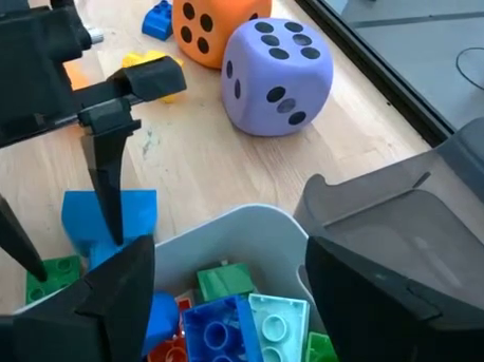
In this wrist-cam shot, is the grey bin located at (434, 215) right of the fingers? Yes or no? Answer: Yes
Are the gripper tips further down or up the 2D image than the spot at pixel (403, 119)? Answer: Down
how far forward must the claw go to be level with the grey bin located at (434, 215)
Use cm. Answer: 17.3 cm
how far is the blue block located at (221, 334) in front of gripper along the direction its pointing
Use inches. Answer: 1.5 in
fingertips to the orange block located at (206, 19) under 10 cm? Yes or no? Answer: No
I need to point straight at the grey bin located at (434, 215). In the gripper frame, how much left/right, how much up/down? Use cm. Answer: 19.3 cm right, then 6.7 cm down
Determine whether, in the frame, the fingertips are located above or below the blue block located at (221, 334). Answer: Above
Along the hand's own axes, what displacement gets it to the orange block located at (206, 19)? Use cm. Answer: 0.5 cm left, then 9.7 cm up, then 27.5 cm forward
